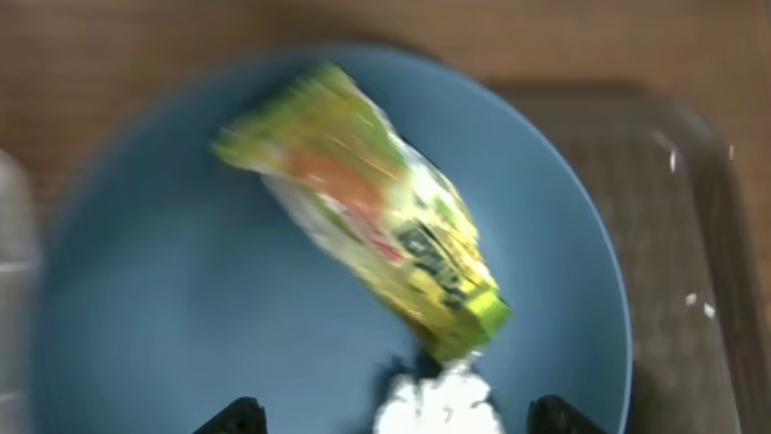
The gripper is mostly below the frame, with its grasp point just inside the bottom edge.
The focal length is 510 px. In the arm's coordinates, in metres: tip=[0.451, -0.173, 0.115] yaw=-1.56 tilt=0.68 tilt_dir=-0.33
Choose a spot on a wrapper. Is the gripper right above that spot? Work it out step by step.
Wrapper: at (377, 207)
Spot straight below the gripper: (312, 376)
Gap right in the picture ≈ 0.022 m
Gap up in the picture ≈ 0.068 m
Picture right, in the arm's axes = (cos(yaw), sin(yaw)) = (cos(-1.56), sin(-1.56)) = (0.011, -1.000)
Picture up, in the arm's axes = (-sin(yaw), cos(yaw)) = (1.000, 0.011)
Move = gap right × picture right + gap up × picture up = 0.022 × (0.011, -1.000) + 0.068 × (1.000, 0.011) = (0.068, -0.021) m
Goal = tip + move = (0.451, -0.173) + (0.068, -0.021) = (0.519, -0.194) m
Length of the move = √(0.068² + (-0.021)²) = 0.071 m
Lined up (within 0.02 m)? 0.071 ≥ 0.02, so no
